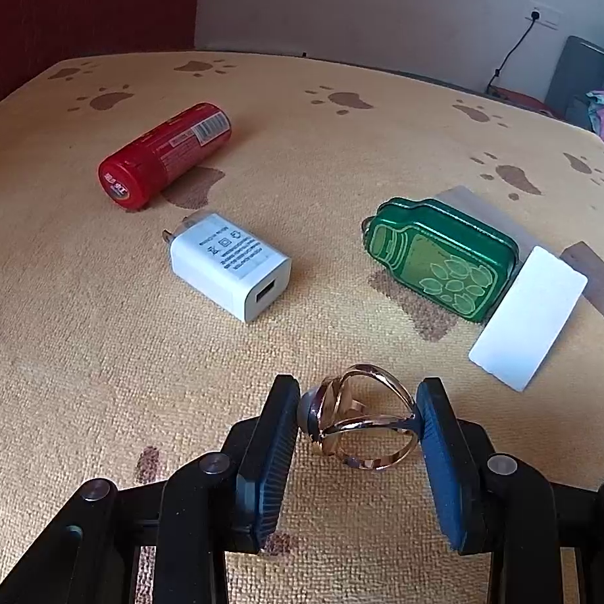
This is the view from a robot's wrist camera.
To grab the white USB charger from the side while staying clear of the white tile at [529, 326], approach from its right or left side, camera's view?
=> left
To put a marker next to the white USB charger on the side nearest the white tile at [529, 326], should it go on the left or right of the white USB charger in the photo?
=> right
